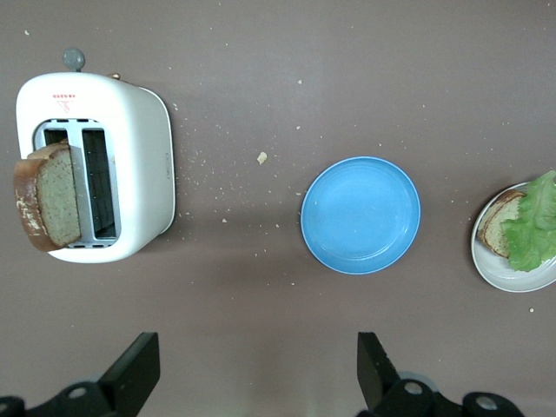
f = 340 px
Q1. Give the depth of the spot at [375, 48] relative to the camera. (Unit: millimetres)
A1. 523 millimetres

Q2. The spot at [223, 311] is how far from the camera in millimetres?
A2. 602 millimetres

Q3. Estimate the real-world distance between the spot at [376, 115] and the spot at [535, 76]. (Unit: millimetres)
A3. 266 millimetres

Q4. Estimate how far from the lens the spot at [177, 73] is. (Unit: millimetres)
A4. 518 millimetres

